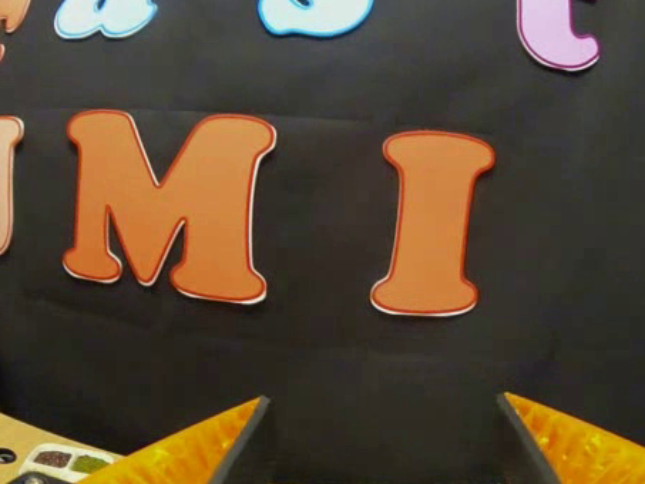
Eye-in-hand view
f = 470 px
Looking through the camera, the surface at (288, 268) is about 66.9 centimeters away.
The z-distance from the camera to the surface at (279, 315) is 67.8 centimeters.
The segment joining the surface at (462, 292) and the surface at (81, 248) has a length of 61.3 centimeters.
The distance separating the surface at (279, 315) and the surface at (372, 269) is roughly 15.9 centimeters.
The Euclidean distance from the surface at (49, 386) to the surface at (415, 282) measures 73.7 centimeters.
